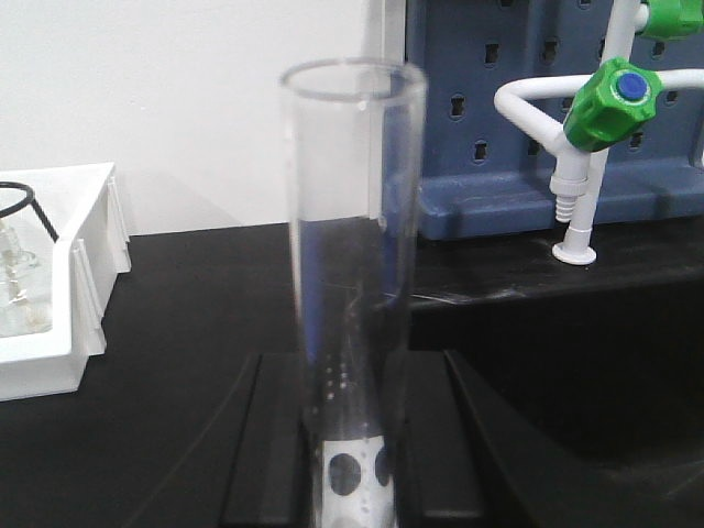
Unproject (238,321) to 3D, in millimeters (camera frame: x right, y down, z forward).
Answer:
(-104, 67, 498)

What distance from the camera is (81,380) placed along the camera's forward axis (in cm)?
43.4

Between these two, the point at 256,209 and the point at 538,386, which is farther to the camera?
the point at 256,209

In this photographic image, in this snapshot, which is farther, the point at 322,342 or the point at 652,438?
the point at 652,438

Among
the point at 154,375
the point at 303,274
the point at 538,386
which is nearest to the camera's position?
the point at 303,274

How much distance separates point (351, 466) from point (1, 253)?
45.9cm

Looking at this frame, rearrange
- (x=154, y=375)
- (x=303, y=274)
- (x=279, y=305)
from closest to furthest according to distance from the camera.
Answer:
(x=303, y=274)
(x=154, y=375)
(x=279, y=305)

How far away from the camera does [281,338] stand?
477 mm

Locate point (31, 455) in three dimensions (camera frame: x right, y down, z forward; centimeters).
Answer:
(-21.7, 14.0, 37.0)

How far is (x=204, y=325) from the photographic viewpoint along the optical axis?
49.3cm

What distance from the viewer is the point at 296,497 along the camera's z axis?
76 millimetres

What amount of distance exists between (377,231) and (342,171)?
0.037 feet

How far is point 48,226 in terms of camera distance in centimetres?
46.0

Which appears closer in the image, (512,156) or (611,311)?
(611,311)

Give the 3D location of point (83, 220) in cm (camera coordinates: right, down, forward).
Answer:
(-21.3, -2.3, 43.4)

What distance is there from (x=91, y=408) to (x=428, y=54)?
1.513 feet

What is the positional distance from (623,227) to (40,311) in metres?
0.611

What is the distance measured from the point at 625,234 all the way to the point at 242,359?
45.0 centimetres

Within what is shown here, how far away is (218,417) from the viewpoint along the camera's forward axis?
9.2 cm

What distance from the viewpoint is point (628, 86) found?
0.991ft

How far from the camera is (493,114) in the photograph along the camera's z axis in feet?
2.054

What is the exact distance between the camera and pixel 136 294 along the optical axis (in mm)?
538

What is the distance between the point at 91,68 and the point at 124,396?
34.6 cm
